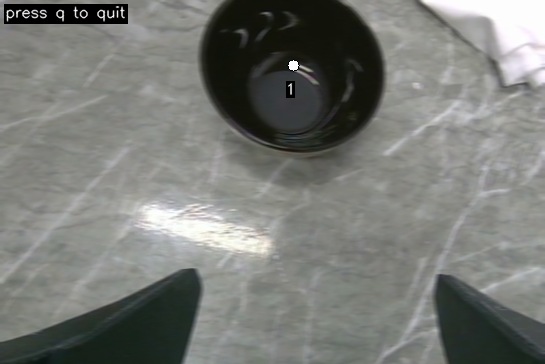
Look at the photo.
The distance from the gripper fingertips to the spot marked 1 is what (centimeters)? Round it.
21 cm
